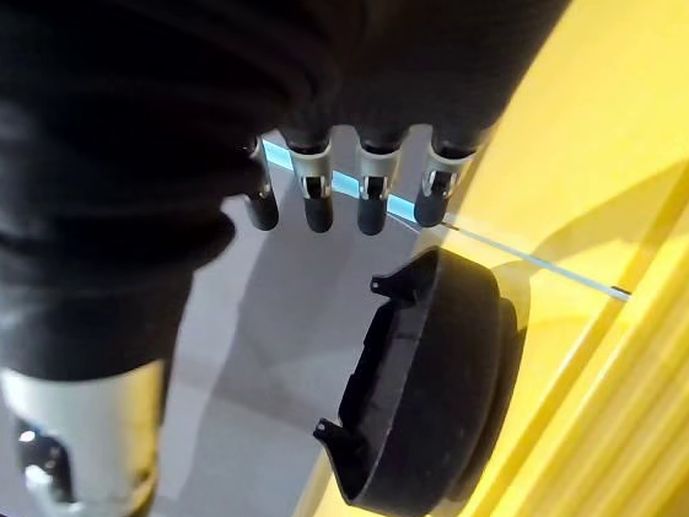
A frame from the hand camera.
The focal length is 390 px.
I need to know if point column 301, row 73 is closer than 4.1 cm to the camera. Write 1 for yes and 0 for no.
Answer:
0
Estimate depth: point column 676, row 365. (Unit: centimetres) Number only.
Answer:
14.8
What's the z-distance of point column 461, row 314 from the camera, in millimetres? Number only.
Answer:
205
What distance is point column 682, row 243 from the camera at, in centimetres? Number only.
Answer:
14.4
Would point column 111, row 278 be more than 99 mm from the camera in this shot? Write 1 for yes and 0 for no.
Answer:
0
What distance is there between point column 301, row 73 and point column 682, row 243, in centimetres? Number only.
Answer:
15.1
